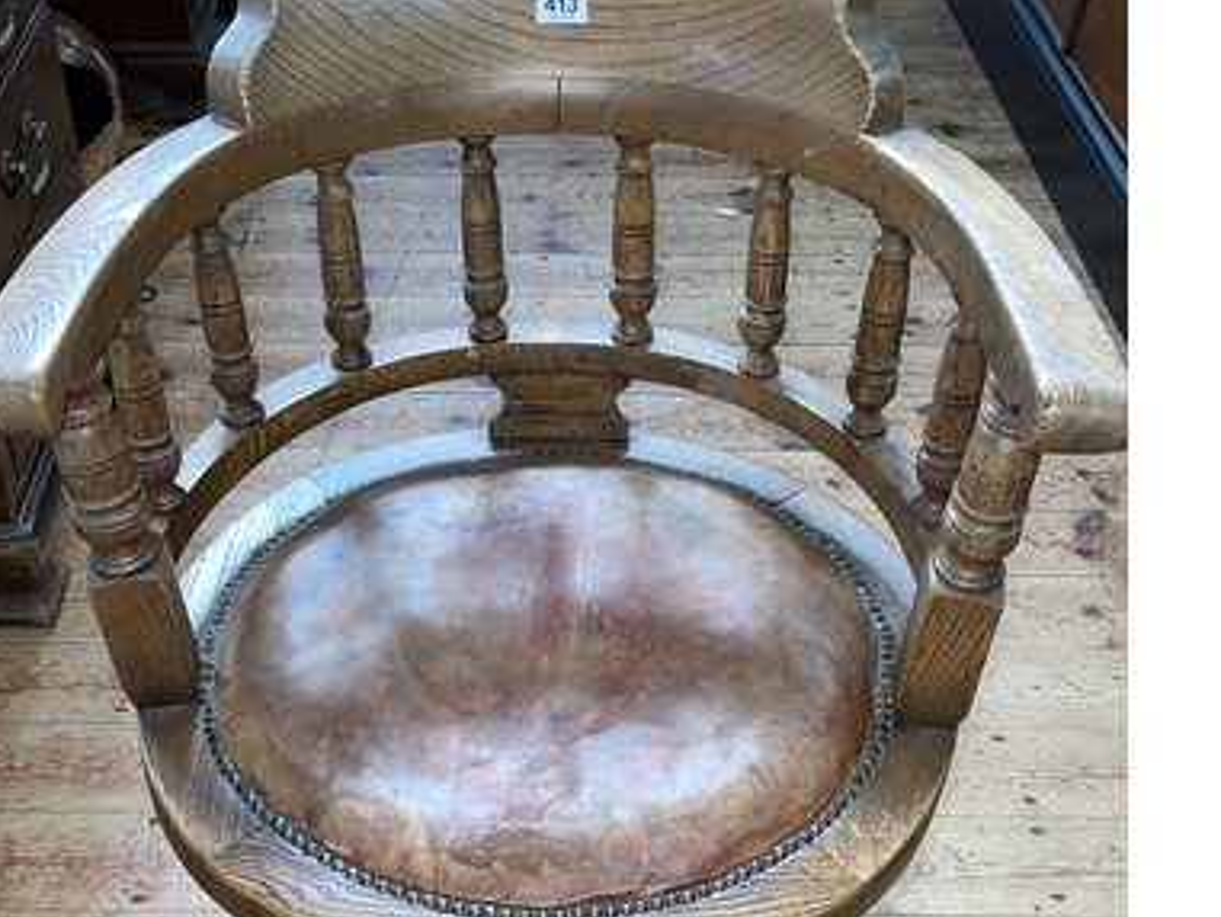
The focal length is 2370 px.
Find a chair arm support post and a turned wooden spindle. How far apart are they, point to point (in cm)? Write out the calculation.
Chair arm support post: pixel (126, 553), depth ≈ 122.3 cm
Turned wooden spindle: pixel (966, 572), depth ≈ 120.2 cm
Difference in the image plane ≈ 42.9 cm
Depth difference = 122.3 - 120.2 = 2.1 cm
Straight-line distance = √(difference in the image plane² + depth difference²) = √(42.9² + 2.1²) = 43.0 cm
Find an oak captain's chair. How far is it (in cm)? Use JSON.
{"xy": [546, 556], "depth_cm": 135.8}
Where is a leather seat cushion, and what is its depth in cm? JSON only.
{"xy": [543, 678], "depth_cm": 128.5}
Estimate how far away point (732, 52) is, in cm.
130.0
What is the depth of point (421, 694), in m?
1.28
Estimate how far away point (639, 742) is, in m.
1.25
